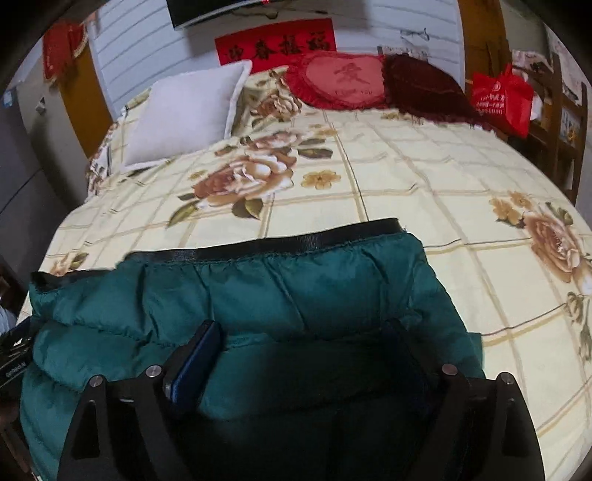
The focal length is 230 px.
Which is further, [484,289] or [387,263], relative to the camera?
[484,289]

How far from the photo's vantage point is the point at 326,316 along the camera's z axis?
0.401ft

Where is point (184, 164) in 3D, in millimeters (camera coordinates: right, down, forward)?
(-273, -237, 467)

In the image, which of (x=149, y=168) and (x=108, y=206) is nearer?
(x=108, y=206)

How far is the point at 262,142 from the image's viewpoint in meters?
0.448

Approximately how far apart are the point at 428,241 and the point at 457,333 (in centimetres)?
12.3

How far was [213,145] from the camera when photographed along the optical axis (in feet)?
1.698

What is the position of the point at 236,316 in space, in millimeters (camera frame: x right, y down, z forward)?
(-35, 30, 123)

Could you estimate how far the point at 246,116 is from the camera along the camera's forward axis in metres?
0.660

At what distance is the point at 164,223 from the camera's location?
0.303 meters

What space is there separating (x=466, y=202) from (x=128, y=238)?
0.502 meters

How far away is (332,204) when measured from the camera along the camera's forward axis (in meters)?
0.256

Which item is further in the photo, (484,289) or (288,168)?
(288,168)

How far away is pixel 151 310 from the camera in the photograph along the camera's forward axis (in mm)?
123

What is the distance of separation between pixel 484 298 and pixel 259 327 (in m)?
0.181

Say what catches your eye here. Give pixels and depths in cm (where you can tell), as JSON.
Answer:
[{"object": "red heart cushion", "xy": [340, 81], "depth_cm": 63.9}, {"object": "red bag", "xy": [500, 100]}, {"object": "white pillow", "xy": [185, 115], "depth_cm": 51.1}, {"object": "dark red cushion", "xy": [426, 89], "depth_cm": 60.7}]

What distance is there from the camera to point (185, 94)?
503 mm

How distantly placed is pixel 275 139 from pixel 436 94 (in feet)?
2.437
